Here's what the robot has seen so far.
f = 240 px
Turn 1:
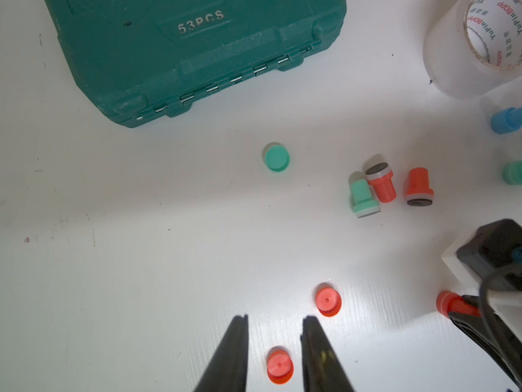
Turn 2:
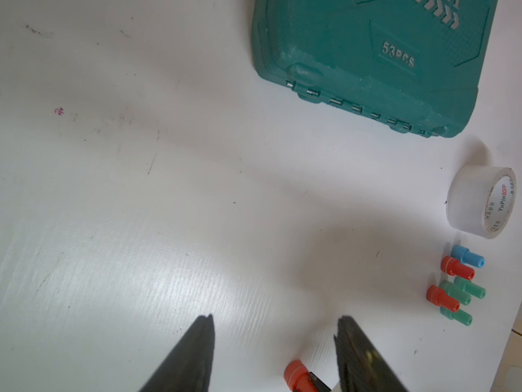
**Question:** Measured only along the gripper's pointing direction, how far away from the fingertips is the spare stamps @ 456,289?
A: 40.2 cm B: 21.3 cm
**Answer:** B

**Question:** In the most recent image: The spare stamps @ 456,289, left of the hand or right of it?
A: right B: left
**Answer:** A

